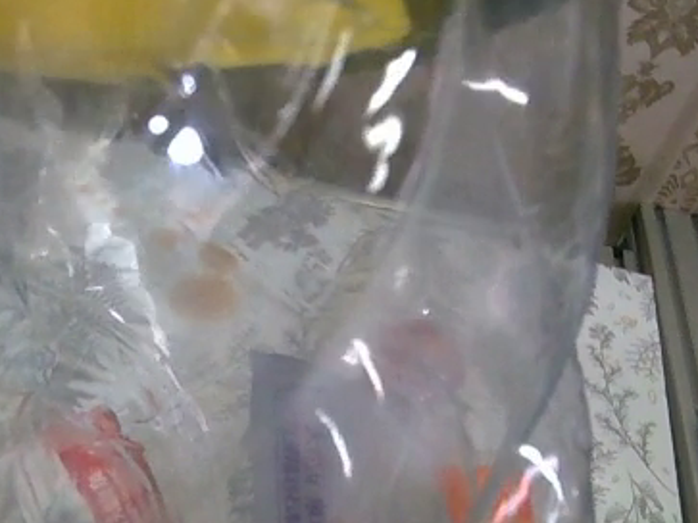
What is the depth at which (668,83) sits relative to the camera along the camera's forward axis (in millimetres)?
572

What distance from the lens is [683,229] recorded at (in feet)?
2.06

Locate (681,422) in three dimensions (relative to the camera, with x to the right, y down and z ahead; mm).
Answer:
(207, 101, 483)

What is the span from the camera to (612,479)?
1.447 ft

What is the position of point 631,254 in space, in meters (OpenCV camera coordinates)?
(0.222, -0.004, 0.622)

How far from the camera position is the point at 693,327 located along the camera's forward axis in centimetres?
54.7

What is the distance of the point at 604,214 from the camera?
617 mm

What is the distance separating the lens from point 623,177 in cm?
63.1

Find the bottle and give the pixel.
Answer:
(225, 345)

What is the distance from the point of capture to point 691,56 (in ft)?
1.83

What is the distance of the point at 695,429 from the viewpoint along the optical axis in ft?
1.57
